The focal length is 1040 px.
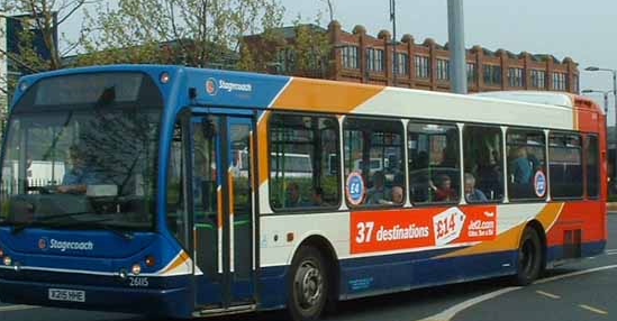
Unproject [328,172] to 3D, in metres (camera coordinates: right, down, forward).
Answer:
(0.24, 0.14, 12.24)

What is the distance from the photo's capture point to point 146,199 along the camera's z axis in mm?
9931

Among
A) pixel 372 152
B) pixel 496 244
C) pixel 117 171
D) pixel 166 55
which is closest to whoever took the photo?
pixel 117 171

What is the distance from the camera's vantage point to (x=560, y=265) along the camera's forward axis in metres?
18.5

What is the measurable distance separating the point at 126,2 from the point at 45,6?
2.27 meters

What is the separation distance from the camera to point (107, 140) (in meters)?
10.3

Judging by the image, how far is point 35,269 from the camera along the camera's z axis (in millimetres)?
10420

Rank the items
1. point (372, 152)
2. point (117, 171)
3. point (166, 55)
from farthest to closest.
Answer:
point (166, 55) > point (372, 152) > point (117, 171)

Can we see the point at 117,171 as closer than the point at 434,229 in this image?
Yes

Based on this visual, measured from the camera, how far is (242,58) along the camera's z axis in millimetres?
25198

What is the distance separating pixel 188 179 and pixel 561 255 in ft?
31.1

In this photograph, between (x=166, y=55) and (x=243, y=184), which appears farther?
(x=166, y=55)

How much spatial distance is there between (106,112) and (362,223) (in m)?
3.77

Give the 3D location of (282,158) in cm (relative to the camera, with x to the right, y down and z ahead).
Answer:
(-29, -2, 1157)

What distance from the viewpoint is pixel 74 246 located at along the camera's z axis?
1016 centimetres

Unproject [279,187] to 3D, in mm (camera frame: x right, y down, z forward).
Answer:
(-323, 304, 11447)

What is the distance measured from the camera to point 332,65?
96.4 ft

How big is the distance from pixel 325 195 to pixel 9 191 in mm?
3622

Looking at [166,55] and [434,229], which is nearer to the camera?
[434,229]

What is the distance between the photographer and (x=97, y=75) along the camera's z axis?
10.6m

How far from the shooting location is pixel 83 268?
1009 cm

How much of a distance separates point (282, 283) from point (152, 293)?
6.42 feet

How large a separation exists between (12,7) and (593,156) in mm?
12938
